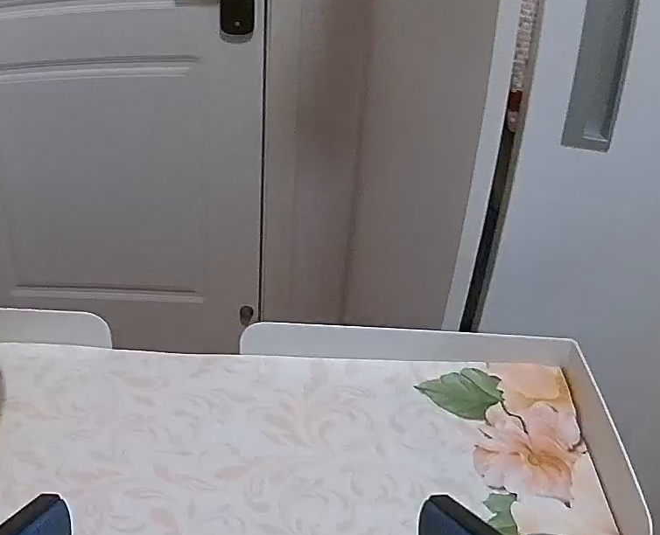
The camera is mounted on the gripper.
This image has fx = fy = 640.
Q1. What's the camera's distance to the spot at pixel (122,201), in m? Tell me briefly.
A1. Close to 1.38 m.

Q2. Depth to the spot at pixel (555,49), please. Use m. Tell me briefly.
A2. Around 0.46 m.

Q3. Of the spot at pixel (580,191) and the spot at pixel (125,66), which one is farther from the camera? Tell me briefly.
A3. The spot at pixel (125,66), it's more distant.

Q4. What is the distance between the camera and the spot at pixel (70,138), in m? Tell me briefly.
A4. 1.29 m from the camera.

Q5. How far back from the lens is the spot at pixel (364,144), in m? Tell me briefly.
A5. About 1.25 m.

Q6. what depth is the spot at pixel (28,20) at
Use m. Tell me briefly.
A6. Close to 1.15 m.

